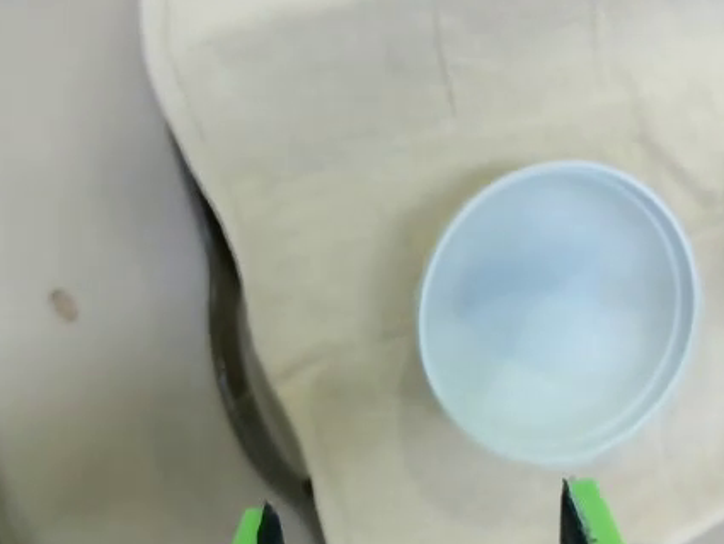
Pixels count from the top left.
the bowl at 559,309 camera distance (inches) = 10.3
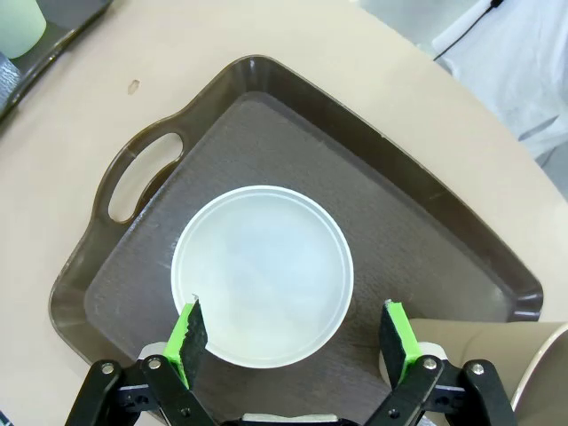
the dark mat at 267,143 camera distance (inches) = 10.4
